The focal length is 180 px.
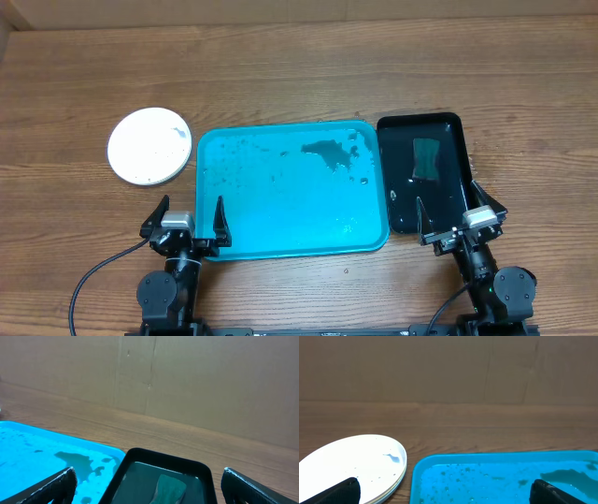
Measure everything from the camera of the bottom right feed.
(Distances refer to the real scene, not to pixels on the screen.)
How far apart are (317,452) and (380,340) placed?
1.192 ft

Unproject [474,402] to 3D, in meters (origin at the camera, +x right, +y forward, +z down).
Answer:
(0.093, 0.631, -0.062)

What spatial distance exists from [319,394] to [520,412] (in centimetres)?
67.6

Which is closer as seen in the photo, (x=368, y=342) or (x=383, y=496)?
(x=383, y=496)

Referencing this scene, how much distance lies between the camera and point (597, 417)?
22.55 inches

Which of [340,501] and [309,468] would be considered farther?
[309,468]

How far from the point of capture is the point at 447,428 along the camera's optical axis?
469mm

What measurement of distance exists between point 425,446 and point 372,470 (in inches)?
4.77

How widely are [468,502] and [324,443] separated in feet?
1.12

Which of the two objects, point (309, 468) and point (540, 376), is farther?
point (540, 376)

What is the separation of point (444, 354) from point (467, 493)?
424mm

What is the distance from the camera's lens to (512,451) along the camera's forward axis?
1.298 feet

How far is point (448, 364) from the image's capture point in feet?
1.86

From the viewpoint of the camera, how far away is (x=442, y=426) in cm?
47.6

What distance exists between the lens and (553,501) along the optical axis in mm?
76

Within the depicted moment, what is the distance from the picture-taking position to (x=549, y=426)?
0.51 metres

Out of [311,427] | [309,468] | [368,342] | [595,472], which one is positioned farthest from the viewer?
[368,342]

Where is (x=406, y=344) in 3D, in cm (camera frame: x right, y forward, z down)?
(-12.9, 53.4, -22.8)

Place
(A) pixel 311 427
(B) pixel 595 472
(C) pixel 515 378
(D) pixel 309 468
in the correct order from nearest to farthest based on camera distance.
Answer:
(D) pixel 309 468
(B) pixel 595 472
(A) pixel 311 427
(C) pixel 515 378

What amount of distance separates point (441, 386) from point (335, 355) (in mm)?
338

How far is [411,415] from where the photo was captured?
0.53 metres

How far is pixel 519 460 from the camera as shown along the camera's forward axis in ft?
1.18

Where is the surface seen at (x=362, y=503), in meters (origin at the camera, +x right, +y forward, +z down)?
(-0.117, 0.235, 0.114)
